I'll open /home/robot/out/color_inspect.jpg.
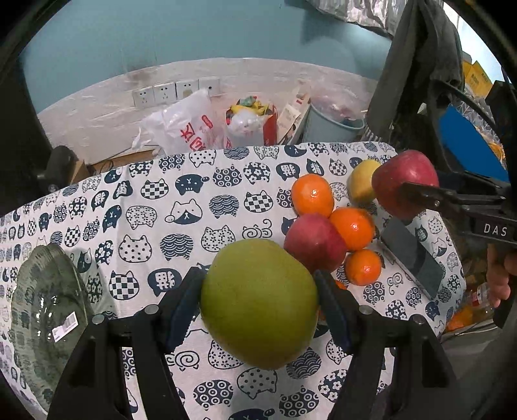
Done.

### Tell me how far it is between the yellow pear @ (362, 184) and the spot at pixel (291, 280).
about 25.0 centimetres

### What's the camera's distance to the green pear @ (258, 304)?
about 8.3 centimetres

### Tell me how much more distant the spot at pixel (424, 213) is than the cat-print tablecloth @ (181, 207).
about 4.8 centimetres

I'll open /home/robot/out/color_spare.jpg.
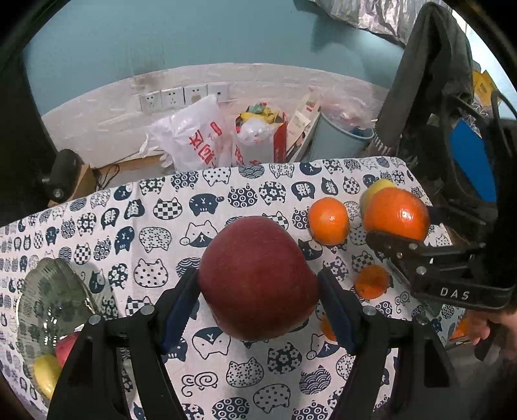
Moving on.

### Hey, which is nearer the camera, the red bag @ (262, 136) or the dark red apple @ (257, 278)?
the dark red apple

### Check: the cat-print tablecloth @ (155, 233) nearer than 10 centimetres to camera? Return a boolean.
false

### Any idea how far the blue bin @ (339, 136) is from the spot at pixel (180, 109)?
about 60.5 centimetres

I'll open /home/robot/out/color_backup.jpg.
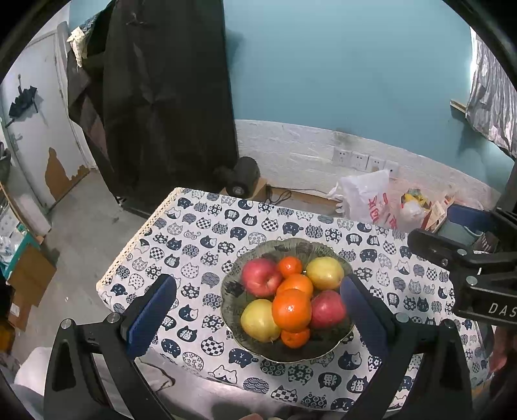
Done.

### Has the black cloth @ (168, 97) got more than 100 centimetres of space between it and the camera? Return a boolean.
false

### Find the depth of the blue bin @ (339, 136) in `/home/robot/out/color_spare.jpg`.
about 63.9 centimetres

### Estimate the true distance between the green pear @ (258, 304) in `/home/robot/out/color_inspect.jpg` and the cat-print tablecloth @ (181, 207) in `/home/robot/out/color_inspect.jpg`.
about 20.2 centimetres

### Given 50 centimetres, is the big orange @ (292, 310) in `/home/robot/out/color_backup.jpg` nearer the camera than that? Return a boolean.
true

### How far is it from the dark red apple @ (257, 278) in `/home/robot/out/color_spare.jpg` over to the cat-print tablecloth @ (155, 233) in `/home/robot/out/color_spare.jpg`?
about 19.5 centimetres

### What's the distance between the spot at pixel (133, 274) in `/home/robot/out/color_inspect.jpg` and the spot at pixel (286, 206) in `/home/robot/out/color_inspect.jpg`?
about 22.1 centimetres

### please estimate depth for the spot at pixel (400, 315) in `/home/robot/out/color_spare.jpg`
about 21.9 centimetres

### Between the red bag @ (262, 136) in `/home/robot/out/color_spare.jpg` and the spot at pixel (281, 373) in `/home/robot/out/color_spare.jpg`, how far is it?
about 57.5 centimetres

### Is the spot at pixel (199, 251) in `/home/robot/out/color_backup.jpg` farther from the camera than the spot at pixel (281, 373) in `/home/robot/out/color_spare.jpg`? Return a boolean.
true

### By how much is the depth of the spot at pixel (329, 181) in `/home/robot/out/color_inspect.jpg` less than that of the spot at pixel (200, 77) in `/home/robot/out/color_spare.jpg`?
22.5 centimetres

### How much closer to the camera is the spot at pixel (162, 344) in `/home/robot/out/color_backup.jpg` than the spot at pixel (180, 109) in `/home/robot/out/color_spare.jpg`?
35.5 centimetres

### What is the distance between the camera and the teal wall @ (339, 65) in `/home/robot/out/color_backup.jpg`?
about 56.2 centimetres

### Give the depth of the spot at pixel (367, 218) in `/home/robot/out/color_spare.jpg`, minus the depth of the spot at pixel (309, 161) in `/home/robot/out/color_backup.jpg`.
-78.0 centimetres

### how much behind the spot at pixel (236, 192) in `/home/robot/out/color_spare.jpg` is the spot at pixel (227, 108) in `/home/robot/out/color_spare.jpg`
about 39.9 centimetres

